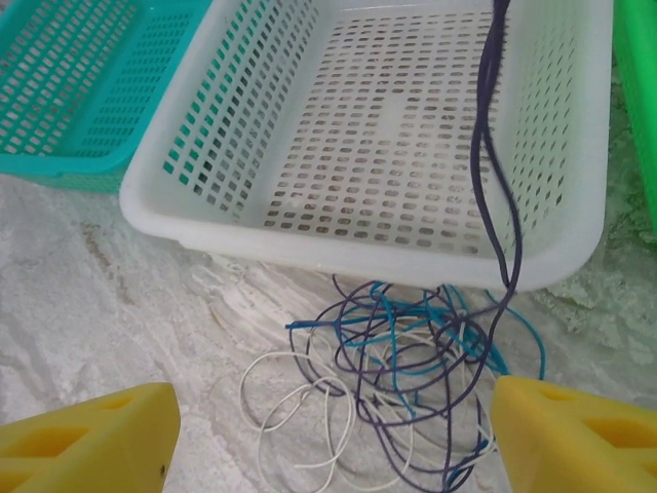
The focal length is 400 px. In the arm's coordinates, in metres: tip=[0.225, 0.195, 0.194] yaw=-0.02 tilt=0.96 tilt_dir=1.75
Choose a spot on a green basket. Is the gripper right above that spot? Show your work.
Green basket: pixel (634, 31)
Going straight down, the gripper lands at: (415, 434)
Error right in the image ≈ 0.144 m
Error up in the image ≈ 0.180 m
Image right, in the arm's axes = (cos(yaw), sin(yaw)) = (cos(-0.02), sin(-0.02)) = (1.000, -0.020)
Image up, in the arm's axes = (-sin(yaw), cos(yaw)) = (0.020, 1.000)
Move = error right × image right + error up × image up = 0.144 × (1.000, -0.020) + 0.180 × (0.020, 1.000) = (0.148, 0.177) m
Goal = tip + move = (0.225, 0.195) + (0.148, 0.177) = (0.373, 0.372) m
Length of the move = √(0.148² + 0.177²) = 0.231 m
Lined up (within 0.02 m)? 0.231 ≥ 0.02, so no
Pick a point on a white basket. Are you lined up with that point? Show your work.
White basket: pixel (306, 141)
Going straight down, the gripper lands at: (415, 434)
Error right in the image ≈ -0.067 m
Error up in the image ≈ 0.238 m
Image right, in the arm's axes = (cos(yaw), sin(yaw)) = (cos(-0.02), sin(-0.02)) = (1.000, -0.020)
Image up, in the arm's axes = (-sin(yaw), cos(yaw)) = (0.020, 1.000)
Move = error right × image right + error up × image up = -0.067 × (1.000, -0.020) + 0.238 × (0.020, 1.000) = (-0.062, 0.239) m
Goal = tip + move = (0.225, 0.195) + (-0.062, 0.239) = (0.163, 0.434) m
Length of the move = √((-0.062)² + 0.239²) = 0.247 m
Lined up (within 0.02 m)? 0.247 ≥ 0.02, so no
